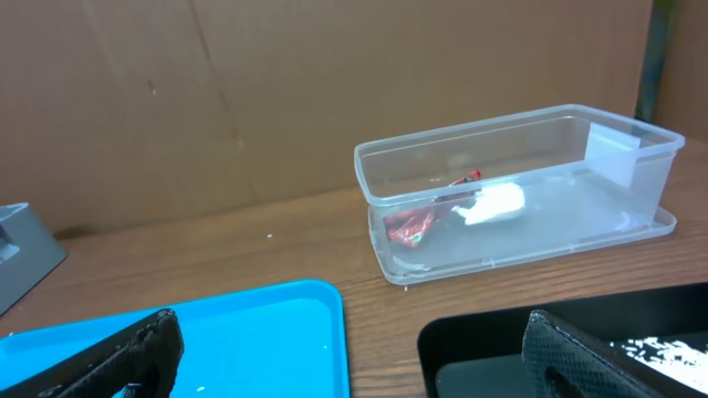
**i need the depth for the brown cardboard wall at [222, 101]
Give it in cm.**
The brown cardboard wall at [222, 101] sits about 56.5 centimetres away.

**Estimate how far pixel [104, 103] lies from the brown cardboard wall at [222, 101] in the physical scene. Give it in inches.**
Approximately 7.3 inches.

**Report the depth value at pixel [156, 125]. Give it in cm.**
I'd estimate 57.7 centimetres.

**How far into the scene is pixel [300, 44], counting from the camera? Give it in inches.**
Estimated at 21.0 inches.

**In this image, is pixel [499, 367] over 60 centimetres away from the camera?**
No

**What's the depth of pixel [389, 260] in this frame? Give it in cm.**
Around 38.3 centimetres.

